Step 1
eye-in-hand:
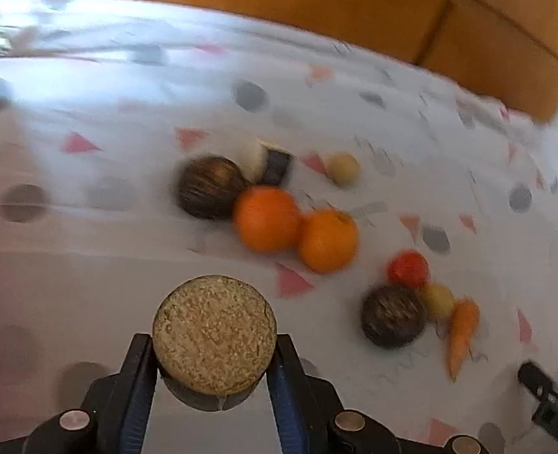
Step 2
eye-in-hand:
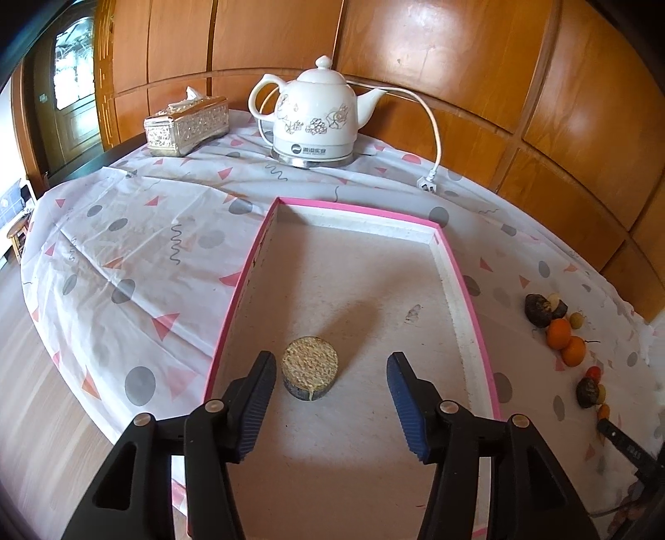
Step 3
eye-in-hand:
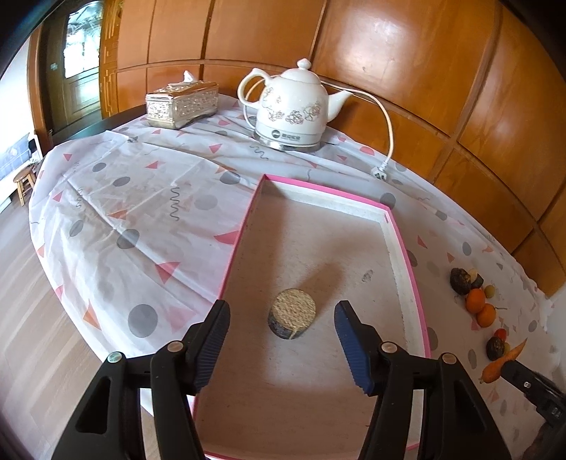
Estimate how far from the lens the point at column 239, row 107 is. approximately 0.525 m
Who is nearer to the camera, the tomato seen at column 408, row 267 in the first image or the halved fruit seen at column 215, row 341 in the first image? the halved fruit
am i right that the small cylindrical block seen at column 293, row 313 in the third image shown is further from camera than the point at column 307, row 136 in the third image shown no
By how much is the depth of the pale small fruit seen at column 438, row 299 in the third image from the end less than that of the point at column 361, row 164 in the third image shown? 0.183 m
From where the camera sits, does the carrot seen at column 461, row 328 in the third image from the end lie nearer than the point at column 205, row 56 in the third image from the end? yes
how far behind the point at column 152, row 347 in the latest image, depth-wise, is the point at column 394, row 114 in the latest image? approximately 0.239 m
